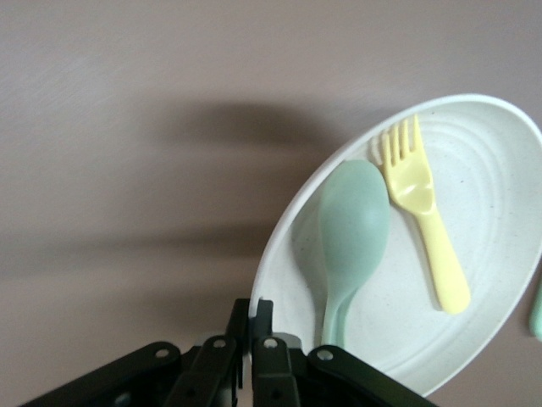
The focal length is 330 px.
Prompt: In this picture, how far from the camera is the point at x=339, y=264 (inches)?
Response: approximately 6.4 inches

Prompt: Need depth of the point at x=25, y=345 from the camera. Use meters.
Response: approximately 0.244 meters

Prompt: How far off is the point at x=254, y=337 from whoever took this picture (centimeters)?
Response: approximately 13.1 centimeters

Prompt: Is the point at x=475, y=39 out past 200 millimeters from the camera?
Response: yes

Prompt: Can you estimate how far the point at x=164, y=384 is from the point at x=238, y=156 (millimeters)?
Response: approximately 168 millimeters

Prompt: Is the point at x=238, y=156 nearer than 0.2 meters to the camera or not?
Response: no

